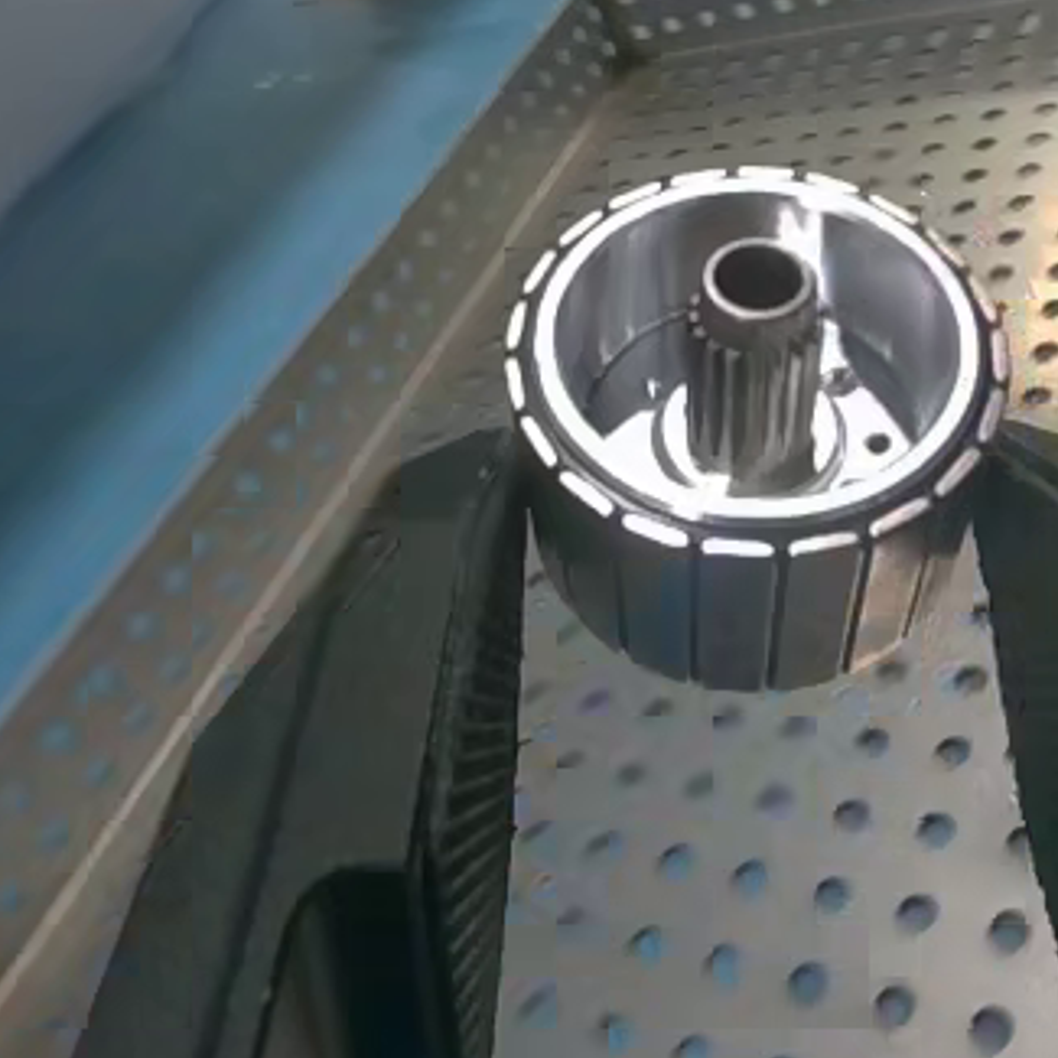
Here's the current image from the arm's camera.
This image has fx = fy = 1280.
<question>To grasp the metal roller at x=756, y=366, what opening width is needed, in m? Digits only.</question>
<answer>0.037</answer>
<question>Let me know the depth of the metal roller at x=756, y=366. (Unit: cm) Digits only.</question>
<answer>9.5</answer>
